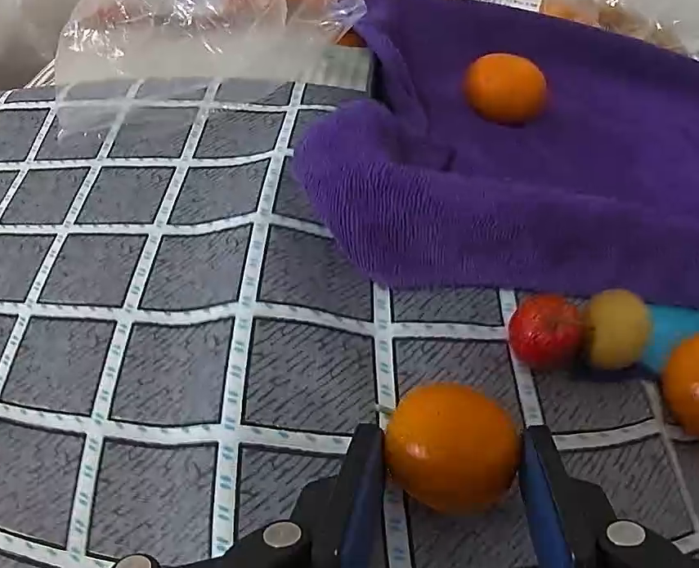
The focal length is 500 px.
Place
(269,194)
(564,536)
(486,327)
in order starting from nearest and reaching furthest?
(564,536) < (486,327) < (269,194)

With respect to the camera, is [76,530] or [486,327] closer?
[76,530]

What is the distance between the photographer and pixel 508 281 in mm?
158

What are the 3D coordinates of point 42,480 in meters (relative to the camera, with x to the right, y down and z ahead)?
(-0.088, 0.051, 0.113)

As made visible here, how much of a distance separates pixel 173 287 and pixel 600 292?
13.8 centimetres

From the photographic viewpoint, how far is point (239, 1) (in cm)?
25.4

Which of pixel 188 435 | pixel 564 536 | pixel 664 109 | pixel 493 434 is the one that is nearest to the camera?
pixel 564 536

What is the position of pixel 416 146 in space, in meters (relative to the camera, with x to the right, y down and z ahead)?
(0.024, -0.052, 0.186)

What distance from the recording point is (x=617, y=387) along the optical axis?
0.451ft

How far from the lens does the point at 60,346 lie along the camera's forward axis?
0.142 metres

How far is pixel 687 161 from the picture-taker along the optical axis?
0.745 feet

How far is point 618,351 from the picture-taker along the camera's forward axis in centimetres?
13.3

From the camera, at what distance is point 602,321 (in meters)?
0.136

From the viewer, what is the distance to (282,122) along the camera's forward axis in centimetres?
21.6

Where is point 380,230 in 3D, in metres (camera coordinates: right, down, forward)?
(0.009, -0.016, 0.149)

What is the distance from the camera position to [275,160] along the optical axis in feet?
0.641

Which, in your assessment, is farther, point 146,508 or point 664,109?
point 664,109

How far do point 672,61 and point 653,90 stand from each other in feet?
0.094

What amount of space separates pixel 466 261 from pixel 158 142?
146 mm

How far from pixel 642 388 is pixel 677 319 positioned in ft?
0.135

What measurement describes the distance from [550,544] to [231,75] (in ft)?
0.797

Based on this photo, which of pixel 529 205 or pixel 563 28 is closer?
pixel 529 205

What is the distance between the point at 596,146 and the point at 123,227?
218 millimetres
